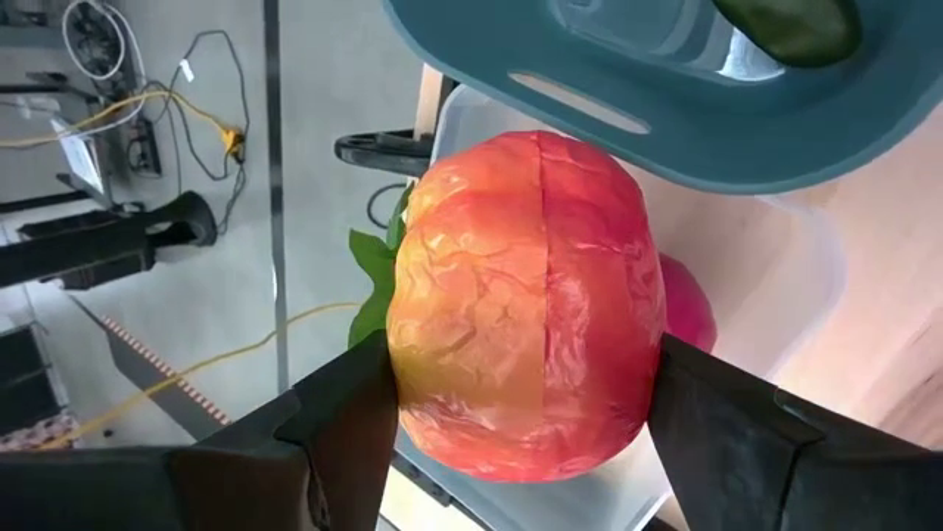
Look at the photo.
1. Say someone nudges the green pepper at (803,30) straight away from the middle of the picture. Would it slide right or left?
right
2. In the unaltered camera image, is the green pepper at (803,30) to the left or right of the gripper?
right
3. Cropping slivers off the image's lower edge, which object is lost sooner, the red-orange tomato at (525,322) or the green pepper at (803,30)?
the red-orange tomato
